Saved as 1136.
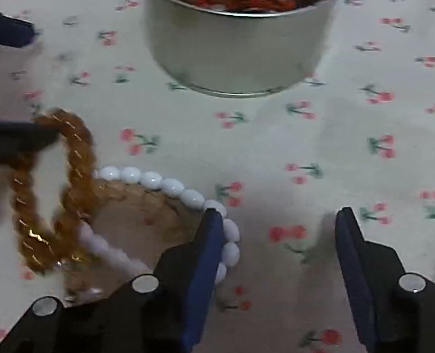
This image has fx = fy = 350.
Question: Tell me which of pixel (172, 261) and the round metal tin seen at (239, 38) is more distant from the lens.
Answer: round metal tin seen at (239, 38)

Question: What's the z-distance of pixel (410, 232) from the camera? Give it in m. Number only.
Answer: 0.120

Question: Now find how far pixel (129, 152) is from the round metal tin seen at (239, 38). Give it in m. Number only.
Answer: 0.068

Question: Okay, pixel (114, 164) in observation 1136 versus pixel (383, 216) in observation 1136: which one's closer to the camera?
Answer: pixel (383, 216) in observation 1136

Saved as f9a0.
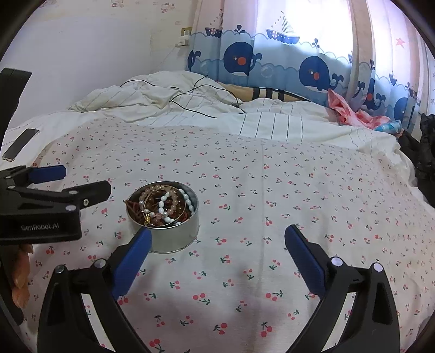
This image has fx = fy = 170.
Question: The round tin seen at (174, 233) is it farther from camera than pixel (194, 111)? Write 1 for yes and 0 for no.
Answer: 0

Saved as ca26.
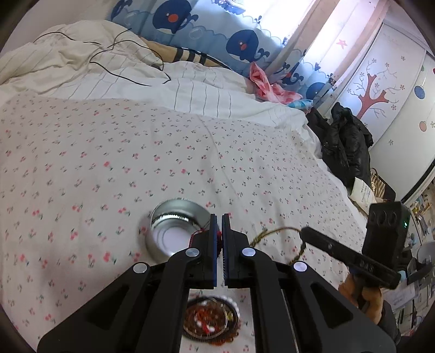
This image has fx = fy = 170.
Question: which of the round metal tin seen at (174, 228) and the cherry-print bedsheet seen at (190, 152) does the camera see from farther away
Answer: cherry-print bedsheet

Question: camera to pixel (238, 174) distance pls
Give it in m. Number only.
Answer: 0.405

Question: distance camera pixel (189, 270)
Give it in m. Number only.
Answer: 0.068

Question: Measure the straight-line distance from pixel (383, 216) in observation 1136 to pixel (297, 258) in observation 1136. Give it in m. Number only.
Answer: 0.038

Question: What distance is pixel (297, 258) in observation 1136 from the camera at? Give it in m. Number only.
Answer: 0.126

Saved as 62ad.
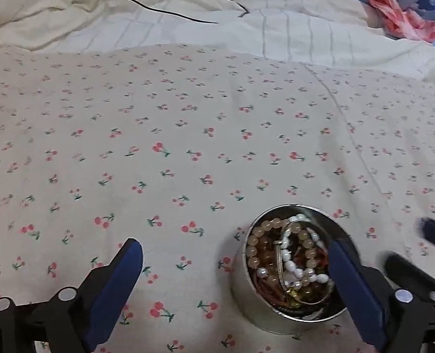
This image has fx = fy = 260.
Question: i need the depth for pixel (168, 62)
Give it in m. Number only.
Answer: 0.379

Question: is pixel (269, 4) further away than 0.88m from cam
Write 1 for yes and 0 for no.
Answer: 0

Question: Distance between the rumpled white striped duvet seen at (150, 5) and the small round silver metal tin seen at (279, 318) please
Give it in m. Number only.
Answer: 0.657

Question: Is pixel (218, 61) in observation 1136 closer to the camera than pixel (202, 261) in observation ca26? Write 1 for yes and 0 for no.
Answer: 0

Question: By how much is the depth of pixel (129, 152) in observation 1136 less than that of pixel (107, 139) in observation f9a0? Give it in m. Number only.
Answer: 0.307

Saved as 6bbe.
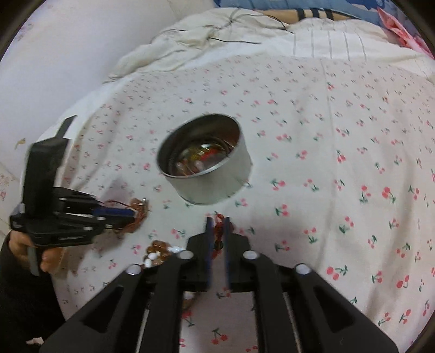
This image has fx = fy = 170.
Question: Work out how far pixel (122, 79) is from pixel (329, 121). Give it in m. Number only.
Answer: 0.680

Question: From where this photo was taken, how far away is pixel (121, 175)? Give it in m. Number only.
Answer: 0.272

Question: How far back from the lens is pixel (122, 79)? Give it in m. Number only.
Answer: 0.480

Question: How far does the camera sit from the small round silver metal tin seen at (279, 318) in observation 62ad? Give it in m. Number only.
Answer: 0.147

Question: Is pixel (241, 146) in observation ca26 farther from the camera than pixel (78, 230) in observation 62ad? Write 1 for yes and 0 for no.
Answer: 1

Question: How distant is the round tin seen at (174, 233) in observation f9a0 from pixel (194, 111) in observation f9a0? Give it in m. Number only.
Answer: 0.626

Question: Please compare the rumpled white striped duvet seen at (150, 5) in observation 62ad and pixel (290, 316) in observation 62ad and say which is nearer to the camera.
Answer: pixel (290, 316) in observation 62ad

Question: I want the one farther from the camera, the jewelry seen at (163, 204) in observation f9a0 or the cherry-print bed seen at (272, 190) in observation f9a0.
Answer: cherry-print bed

